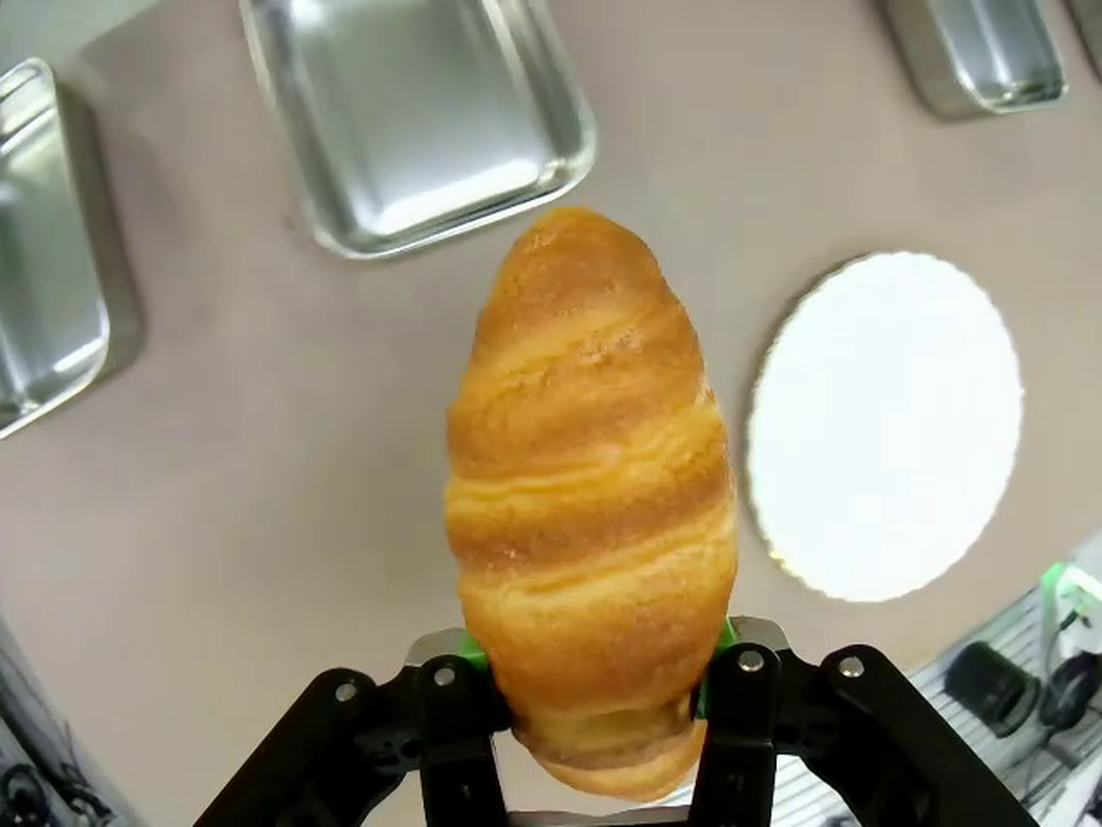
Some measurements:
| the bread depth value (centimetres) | 10.0 |
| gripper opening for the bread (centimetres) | 5.0 |
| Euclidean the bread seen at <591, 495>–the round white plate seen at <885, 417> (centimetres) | 31.6 |
